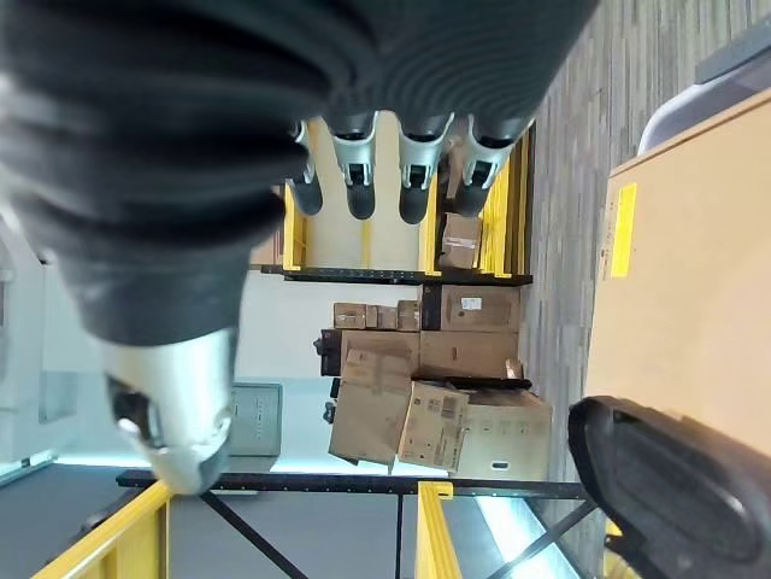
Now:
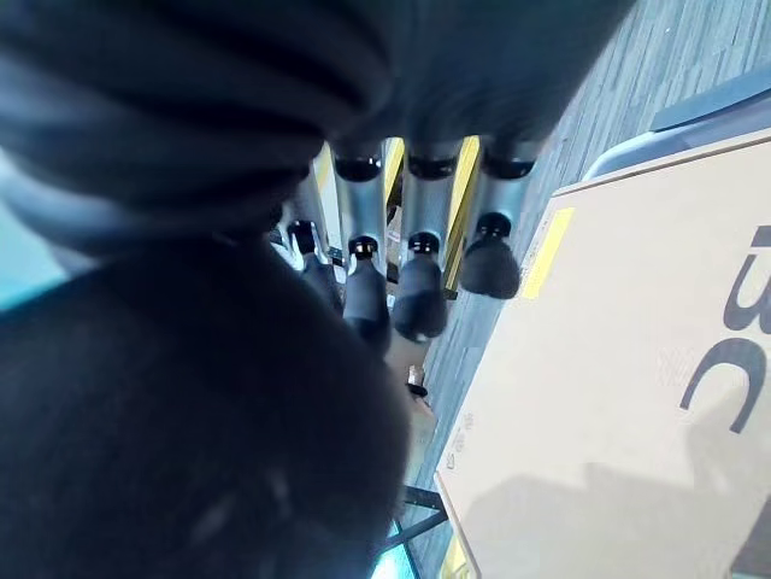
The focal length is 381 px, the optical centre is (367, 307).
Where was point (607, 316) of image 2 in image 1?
[713, 281]
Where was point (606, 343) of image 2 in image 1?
[720, 309]
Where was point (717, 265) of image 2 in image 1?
out of view
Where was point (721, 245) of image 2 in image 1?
out of view
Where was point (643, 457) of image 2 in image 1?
out of view
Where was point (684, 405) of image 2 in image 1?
out of view
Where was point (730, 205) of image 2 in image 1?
out of view
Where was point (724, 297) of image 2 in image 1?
out of view
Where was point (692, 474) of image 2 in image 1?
out of view
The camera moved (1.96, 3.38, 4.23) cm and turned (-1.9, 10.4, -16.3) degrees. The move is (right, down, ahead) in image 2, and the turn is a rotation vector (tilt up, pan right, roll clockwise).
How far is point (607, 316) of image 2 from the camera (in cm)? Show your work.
In image 1: (713, 281)
Lens distortion: small
Corrected for the turn = (713, 281) rotated by (1.9, -10.4, 16.3) degrees = (600, 349)
Shift in y = 349 - 316 = 33 px
Pixels from centre = 349 - 307 = 42 px
Depth = (focal length * move down - pixels from centre * move ahead) / shift = (381 * 3.38 - 42 * 4.23) / 33 = (1287.78 - 177.66) / 33 = 1110.12 / 33 = 33.6 cm
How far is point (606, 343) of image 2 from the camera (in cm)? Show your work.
In image 1: (720, 309)
Lens distortion: small
Corrected for the turn = (720, 309) rotated by (1.9, -10.4, 16.3) degrees = (598, 374)
Shift in y = 374 - 343 = 31 px
Pixels from centre = 374 - 307 = 67 px
Depth = (focal length * move down - pixels from centre * move ahead) / shift = (381 * 3.38 - 67 * 4.23) / 31 = (1287.78 - 283.41) / 31 = 1004.37 / 31 = 32.4 cm
